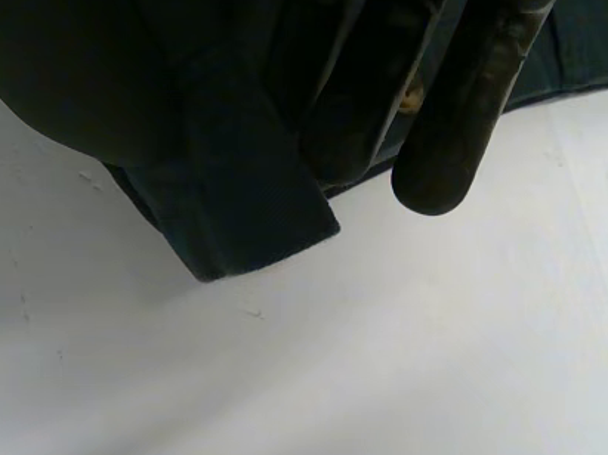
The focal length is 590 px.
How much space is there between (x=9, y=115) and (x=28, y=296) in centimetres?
4.9

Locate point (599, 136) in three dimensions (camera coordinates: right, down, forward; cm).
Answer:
(13.8, -4.3, 28.4)

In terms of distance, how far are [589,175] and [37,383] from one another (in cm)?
24.6

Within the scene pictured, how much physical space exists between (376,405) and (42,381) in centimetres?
10.8

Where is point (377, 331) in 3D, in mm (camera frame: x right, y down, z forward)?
(25, 35, 205)

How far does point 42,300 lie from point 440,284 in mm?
139

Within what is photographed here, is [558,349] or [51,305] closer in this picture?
[51,305]

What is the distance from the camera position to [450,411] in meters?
0.218

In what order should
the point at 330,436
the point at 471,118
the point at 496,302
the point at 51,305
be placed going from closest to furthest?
the point at 471,118
the point at 51,305
the point at 330,436
the point at 496,302

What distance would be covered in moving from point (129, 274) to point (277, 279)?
4.7 cm

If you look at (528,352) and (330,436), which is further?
(528,352)

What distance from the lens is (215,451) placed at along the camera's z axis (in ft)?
0.560

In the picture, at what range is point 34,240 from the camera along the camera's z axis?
0.150 m

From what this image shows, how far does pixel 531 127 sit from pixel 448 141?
0.529ft

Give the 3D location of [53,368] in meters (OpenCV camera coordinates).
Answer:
(-0.066, 0.037, 0.150)

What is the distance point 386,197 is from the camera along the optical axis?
0.213 meters

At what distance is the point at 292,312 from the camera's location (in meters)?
0.188

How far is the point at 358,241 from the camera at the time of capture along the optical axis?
8.04 inches

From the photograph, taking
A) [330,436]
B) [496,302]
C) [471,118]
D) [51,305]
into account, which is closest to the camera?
[471,118]

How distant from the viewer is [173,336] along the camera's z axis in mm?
167

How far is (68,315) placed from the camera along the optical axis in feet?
0.502

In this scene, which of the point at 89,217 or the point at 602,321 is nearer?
the point at 89,217

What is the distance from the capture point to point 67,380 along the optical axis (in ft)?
0.497
